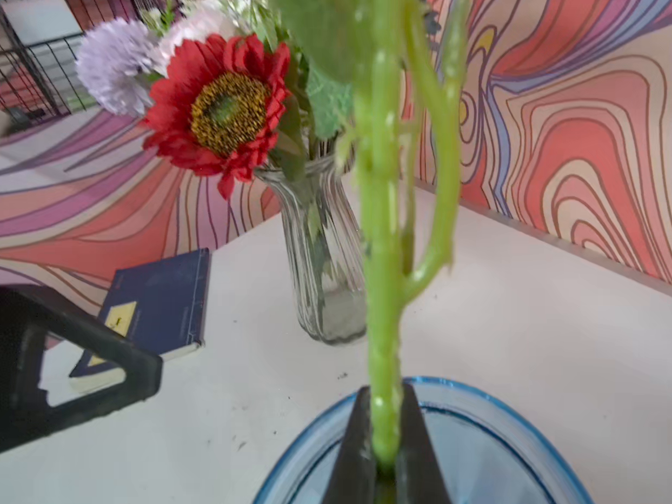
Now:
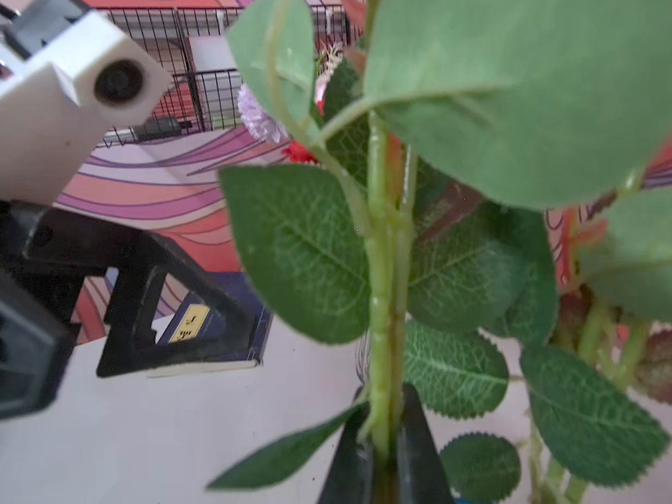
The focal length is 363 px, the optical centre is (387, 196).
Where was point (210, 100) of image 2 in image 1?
[55, 79]
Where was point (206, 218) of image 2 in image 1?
[104, 214]
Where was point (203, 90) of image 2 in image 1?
[41, 67]
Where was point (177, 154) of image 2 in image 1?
[43, 150]
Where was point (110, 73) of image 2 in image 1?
moved
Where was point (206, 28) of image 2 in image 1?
out of view
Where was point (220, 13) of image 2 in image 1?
out of view
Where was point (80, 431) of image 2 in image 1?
[16, 467]
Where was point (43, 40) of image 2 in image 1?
out of view
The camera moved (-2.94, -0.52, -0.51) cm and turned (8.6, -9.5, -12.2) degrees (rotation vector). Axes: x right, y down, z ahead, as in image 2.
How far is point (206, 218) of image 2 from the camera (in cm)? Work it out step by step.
In image 1: (104, 214)
Lens distortion: small
With the camera's turn undone = (104, 214) rotated by (-8.6, 9.5, 12.2) degrees = (186, 215)
Disparity in x = 186 - 206 = -20 px
Pixels from centre = 186 - 387 = -201 px
Depth = (focal length · move right - pixels from centre · move ahead) / disparity = (363 · (-2.94) - (-201) · (-0.51)) / (-20) = (-1067.22 - 102.51) / (-20) = -1169.73 / (-20) = 58.5 cm
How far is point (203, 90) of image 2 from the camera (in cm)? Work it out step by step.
In image 1: (41, 67)
Lens distortion: small, but non-square pixels can throw off triangulation
Estimated depth ≈ 39.5 cm
